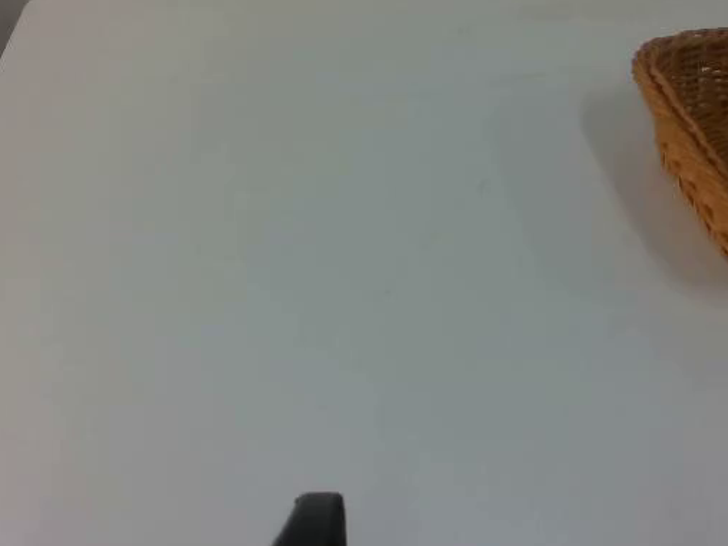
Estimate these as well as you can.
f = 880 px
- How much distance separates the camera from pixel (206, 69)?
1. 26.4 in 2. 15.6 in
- 1
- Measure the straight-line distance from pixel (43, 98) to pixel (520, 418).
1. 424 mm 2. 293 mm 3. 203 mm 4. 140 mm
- 1
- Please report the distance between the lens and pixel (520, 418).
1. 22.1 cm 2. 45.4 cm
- 2
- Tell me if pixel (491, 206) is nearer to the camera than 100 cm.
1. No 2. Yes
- 2
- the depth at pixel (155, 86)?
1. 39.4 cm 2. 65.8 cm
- 2
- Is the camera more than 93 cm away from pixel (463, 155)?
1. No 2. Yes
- 1
